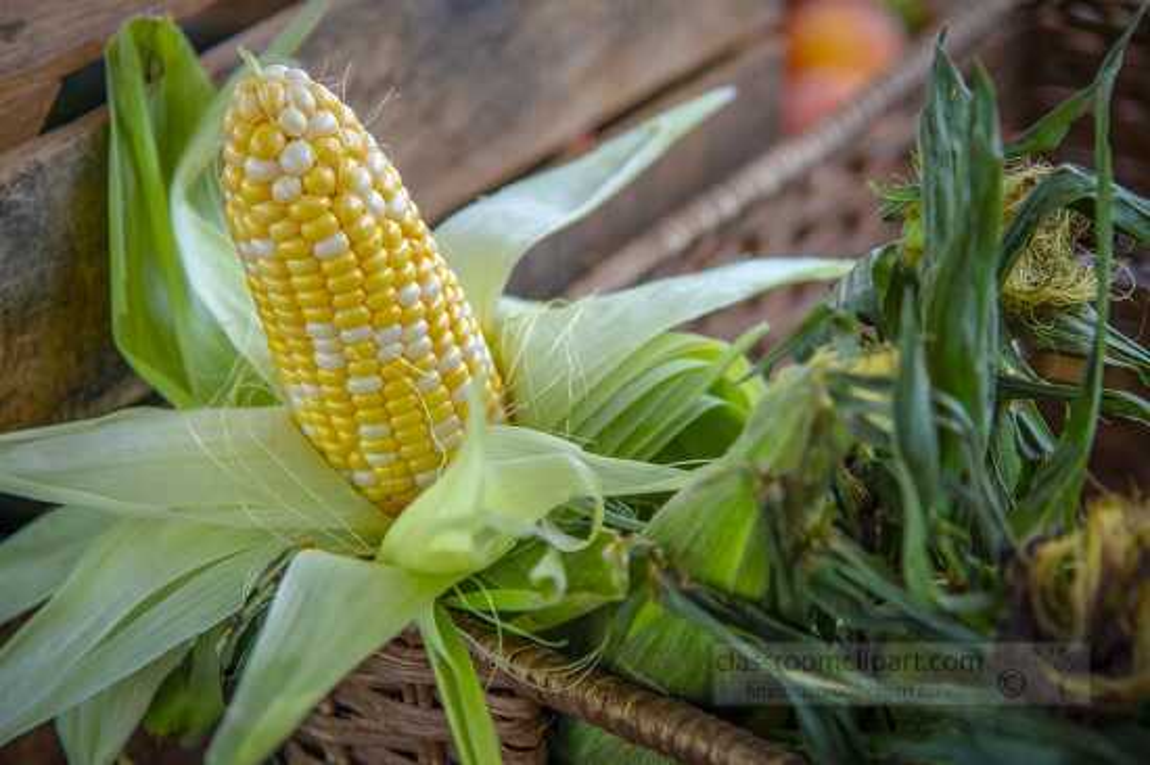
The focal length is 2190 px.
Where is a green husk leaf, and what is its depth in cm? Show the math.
Location: (960, 243)
Edge pixels: (939, 47), (956, 460)
Span in pixels = √((956 - 939)² + (460 - 47)²) = 413 px
Actual span ≈ 15.0 cm
Distance from the camera = focal length × actual span / span in pixels = 2190 × 15.0 / 413 = 79.5 cm
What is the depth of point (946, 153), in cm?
83.8
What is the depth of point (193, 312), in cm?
103.1
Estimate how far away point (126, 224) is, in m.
1.02
